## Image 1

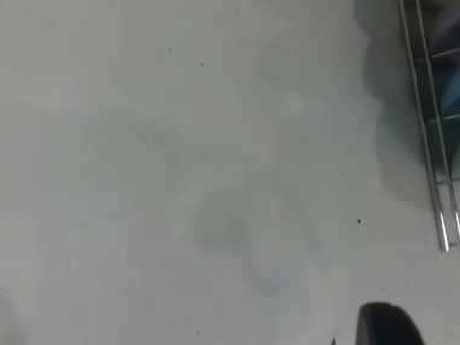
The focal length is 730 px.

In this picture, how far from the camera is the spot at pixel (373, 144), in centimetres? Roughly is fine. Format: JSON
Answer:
{"answer_cm": 40}
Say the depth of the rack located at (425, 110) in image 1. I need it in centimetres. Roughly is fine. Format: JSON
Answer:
{"answer_cm": 44}
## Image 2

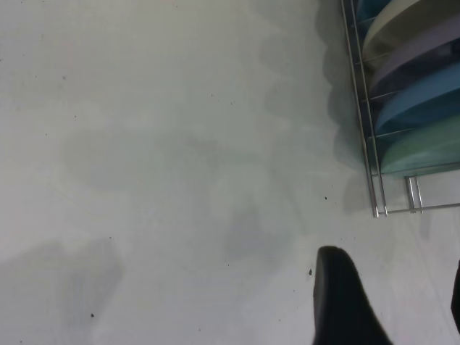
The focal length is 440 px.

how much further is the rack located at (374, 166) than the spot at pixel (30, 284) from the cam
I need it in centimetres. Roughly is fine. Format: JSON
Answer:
{"answer_cm": 25}
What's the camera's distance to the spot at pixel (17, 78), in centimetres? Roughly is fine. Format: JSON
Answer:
{"answer_cm": 21}
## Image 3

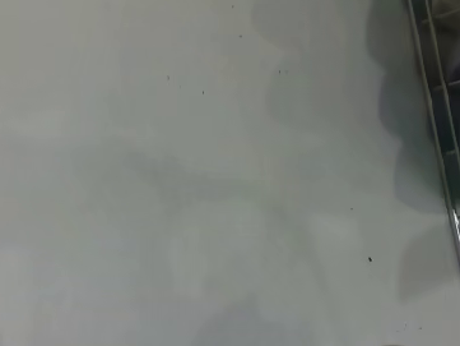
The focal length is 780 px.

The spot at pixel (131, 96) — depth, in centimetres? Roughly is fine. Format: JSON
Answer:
{"answer_cm": 28}
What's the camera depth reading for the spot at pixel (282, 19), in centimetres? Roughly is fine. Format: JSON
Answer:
{"answer_cm": 36}
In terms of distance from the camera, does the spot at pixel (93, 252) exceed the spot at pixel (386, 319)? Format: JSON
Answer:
{"answer": false}
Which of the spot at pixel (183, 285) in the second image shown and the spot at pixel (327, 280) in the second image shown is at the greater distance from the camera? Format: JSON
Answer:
{"answer": "spot at pixel (183, 285) in the second image shown"}
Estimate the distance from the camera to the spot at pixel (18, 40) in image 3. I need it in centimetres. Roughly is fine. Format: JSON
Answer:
{"answer_cm": 25}
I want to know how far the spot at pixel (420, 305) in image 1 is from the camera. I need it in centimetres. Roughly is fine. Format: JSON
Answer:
{"answer_cm": 41}
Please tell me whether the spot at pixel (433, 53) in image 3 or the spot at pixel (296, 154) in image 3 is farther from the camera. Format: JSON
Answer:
{"answer": "spot at pixel (433, 53) in image 3"}
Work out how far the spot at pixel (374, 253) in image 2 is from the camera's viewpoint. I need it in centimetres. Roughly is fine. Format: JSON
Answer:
{"answer_cm": 42}
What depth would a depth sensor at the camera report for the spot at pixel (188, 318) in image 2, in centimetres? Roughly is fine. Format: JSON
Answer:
{"answer_cm": 25}
